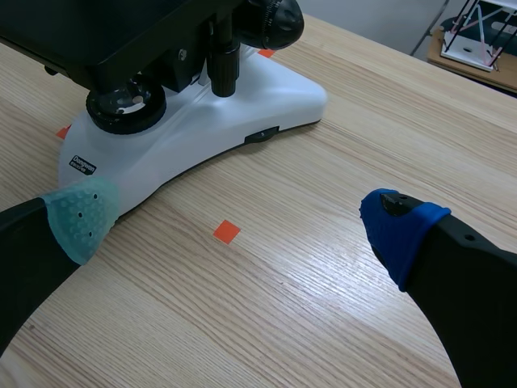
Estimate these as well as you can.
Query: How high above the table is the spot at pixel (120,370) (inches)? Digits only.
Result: 0.0
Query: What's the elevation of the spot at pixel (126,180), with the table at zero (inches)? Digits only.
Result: 2.1
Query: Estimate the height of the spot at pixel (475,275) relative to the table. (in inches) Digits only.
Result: 8.7
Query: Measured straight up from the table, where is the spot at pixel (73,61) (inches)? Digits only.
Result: 7.2
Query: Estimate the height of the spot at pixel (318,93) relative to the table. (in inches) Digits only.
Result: 1.6
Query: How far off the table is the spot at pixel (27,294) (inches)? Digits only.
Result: 7.7
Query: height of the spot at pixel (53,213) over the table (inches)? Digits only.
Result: 7.9
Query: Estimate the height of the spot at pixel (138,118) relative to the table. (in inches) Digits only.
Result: 3.3
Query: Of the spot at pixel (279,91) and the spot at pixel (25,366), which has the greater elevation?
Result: spot at pixel (279,91)
